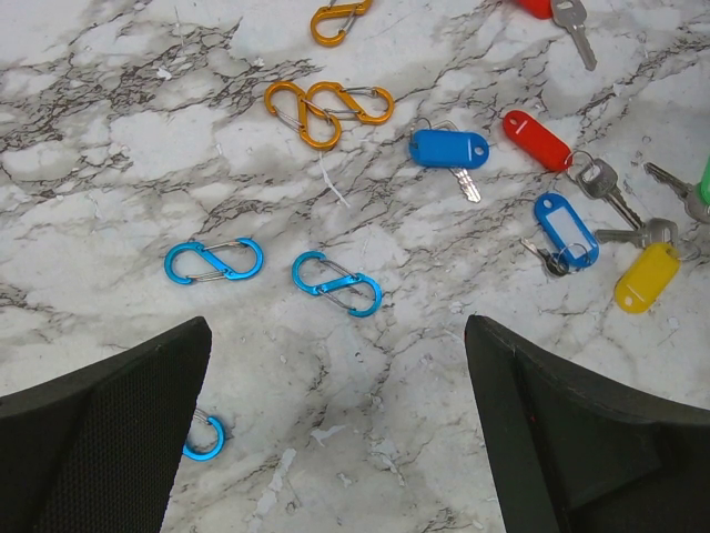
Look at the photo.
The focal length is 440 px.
### Toward which side of the photo does the red tag at (524,130) have to be moved to sit in line with the gripper?
Left

### Find the solid blue tag at (445,149) in the image. Is the yellow tag at (657,265) to the right or left of it?
Right

### Is the robot hand farther left than the blue-tagged key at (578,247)? (yes/no)
Yes

### Which way in the image, up or down, should the robot move the blue-tagged key to put it at the solid blue tag at (445,149)?
Up

### Picture-wise, is the solid blue tag at (445,149) up or down from the yellow tag at (657,265)?
Up

### As the frame is displayed, does the red tag at (524,130) sit down or up from the yellow tag at (657,265)?
Up

